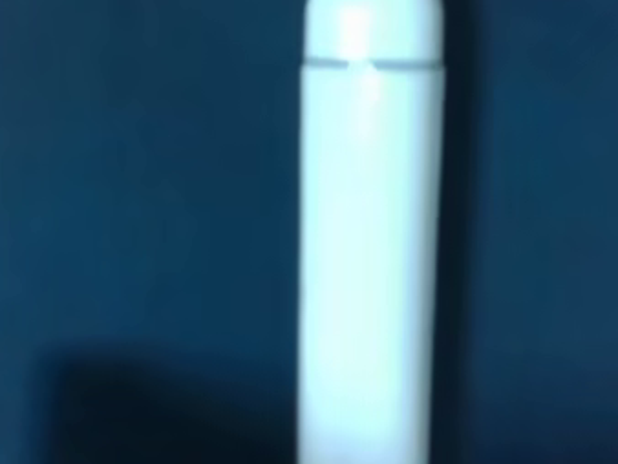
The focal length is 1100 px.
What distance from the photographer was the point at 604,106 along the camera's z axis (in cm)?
14.3

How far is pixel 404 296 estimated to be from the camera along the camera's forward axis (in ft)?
0.420

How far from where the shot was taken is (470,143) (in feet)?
0.469

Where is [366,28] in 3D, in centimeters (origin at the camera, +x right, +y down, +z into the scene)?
(0.6, -2.3, 12.2)

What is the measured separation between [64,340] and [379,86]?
0.182 feet

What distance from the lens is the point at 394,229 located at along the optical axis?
0.126m

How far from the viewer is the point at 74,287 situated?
0.144 metres

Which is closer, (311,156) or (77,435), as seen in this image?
(311,156)

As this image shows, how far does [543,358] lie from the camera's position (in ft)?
0.492

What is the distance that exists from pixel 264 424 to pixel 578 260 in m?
0.048

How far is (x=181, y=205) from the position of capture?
0.469 feet

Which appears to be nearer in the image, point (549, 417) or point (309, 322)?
point (309, 322)

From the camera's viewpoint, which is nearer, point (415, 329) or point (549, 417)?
point (415, 329)

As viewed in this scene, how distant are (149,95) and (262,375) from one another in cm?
4.0

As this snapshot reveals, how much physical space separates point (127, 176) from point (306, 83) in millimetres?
28

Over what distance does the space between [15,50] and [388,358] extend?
0.197 ft

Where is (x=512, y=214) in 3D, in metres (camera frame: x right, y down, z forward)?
(0.027, -0.002, 0.145)

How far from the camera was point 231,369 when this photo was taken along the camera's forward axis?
0.148m

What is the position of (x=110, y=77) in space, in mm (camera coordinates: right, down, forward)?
(-25, -20, 139)

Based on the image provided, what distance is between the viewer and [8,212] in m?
0.142

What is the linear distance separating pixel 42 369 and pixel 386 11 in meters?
0.066
